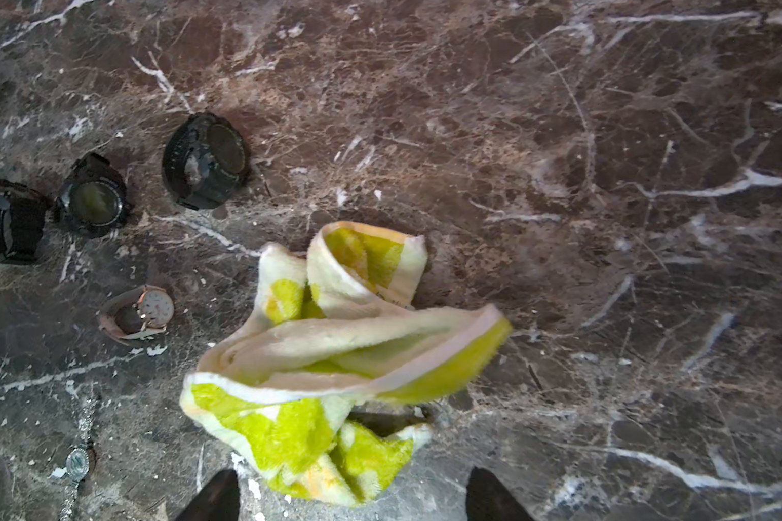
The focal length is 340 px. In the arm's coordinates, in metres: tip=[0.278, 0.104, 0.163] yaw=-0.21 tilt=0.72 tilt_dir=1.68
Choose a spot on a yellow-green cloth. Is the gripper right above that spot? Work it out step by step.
Yellow-green cloth: pixel (335, 344)
Where the gripper would land: (408, 416)
Offset right in the picture ≈ -0.032 m
Offset up in the picture ≈ 0.042 m
Picture right, in the arm's axes = (cos(yaw), sin(yaw)) = (cos(-0.21), sin(-0.21)) = (0.978, -0.208)
Picture up, in the arm's axes = (-sin(yaw), cos(yaw)) = (0.208, 0.978)
Move = offset right × picture right + offset up × picture up = -0.032 × (0.978, -0.208) + 0.042 × (0.208, 0.978) = (-0.023, 0.048) m
New position = tip + move = (0.278, 0.104) + (-0.023, 0.048) = (0.255, 0.152) m
Distance to move = √((-0.023)² + 0.048²) = 0.053 m
Lined up (within 0.02 m)? 0.053 ≥ 0.02, so no
